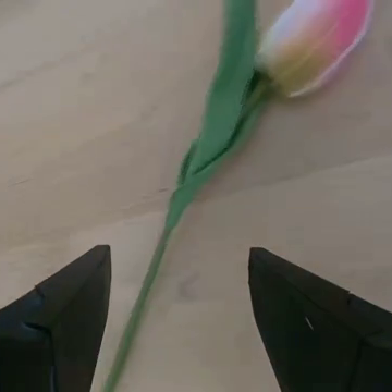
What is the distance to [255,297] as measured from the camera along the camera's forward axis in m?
0.101

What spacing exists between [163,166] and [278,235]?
0.211 feet

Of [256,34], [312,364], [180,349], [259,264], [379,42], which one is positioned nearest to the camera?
[312,364]

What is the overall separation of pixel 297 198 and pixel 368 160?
1.27 inches

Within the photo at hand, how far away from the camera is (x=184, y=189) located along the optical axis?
0.155m

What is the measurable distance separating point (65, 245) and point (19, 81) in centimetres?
10.0

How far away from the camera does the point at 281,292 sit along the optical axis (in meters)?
0.087

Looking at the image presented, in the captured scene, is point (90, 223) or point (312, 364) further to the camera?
point (90, 223)

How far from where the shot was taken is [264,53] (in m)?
0.136

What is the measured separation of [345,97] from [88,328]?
0.466 feet

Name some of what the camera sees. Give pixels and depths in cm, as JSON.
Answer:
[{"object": "pink bud", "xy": [315, 39], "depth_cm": 13.6}]

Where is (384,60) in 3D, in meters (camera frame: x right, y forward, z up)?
(0.078, 0.158, 0.056)

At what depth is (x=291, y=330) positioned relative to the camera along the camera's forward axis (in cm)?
8.3

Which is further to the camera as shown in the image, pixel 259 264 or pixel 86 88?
pixel 86 88

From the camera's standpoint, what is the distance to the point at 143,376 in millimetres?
185

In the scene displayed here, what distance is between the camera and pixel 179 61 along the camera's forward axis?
0.578 ft

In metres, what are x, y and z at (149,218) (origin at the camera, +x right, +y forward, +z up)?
(-0.024, 0.182, -0.012)

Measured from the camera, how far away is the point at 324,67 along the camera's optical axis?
0.141 m
